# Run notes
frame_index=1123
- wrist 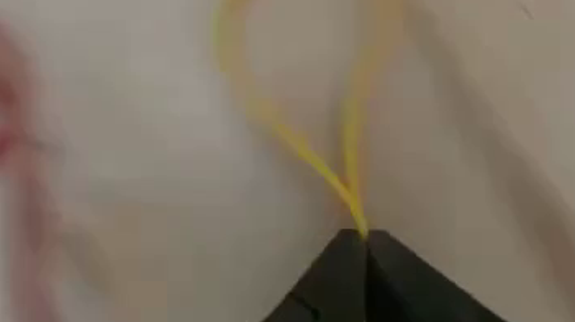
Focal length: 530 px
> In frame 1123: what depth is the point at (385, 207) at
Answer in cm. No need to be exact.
11 centimeters
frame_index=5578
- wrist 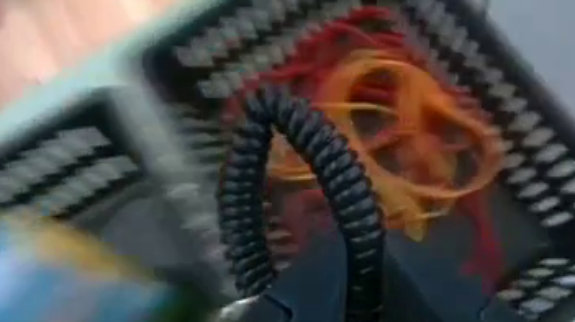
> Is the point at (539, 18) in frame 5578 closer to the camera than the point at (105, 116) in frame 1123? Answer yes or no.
No
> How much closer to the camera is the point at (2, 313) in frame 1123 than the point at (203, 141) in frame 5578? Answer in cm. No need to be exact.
8 centimeters
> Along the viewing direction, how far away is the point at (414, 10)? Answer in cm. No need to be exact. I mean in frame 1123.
11 centimeters
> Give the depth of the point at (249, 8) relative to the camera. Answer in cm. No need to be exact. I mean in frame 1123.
11 centimeters
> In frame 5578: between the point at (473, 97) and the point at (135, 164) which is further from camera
The point at (135, 164)
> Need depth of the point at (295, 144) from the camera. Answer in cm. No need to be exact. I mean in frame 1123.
11 centimeters
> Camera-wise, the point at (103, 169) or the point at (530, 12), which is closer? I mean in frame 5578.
The point at (103, 169)
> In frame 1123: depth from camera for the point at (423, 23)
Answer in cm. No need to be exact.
11 centimeters
